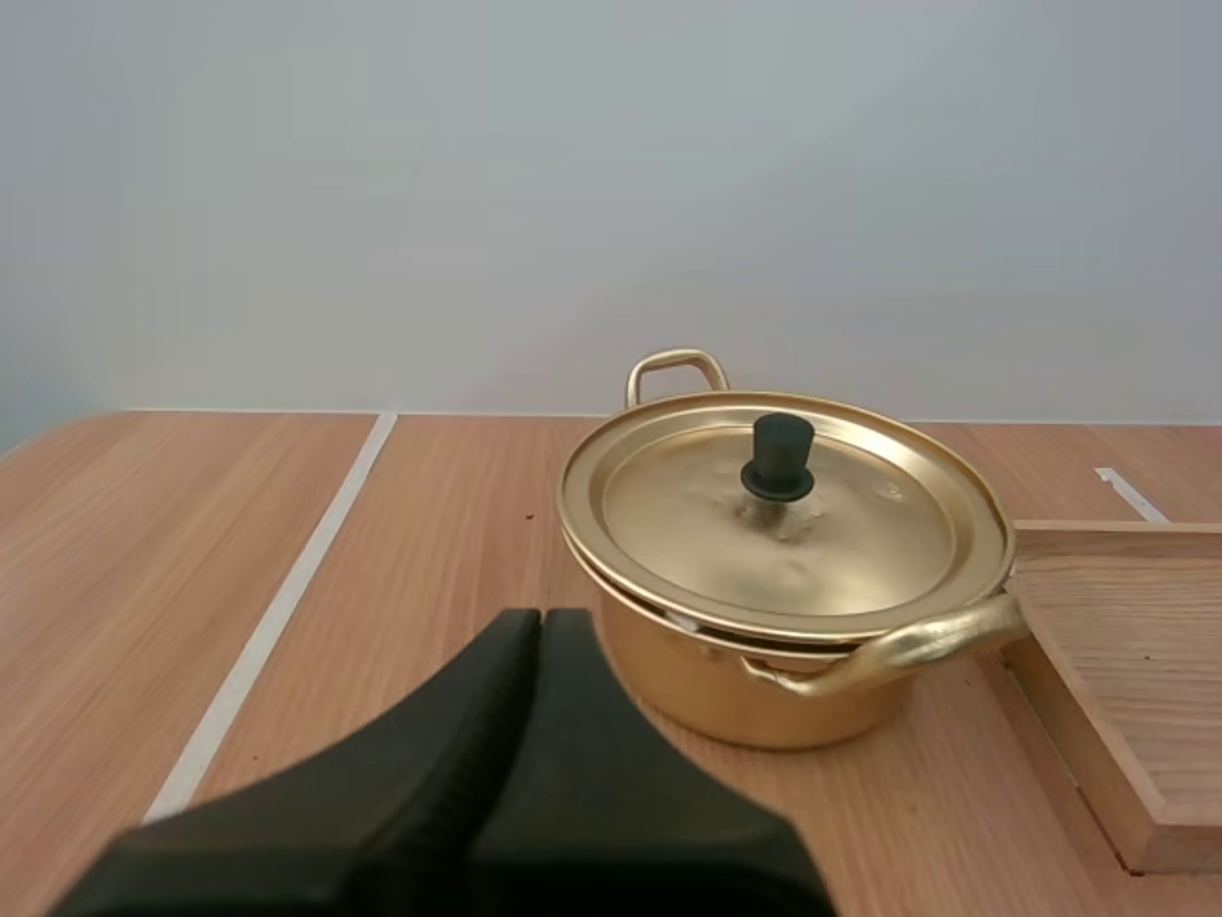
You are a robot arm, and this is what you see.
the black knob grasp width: 0.8 inches
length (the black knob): 1.3 inches
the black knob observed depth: 10.6 inches
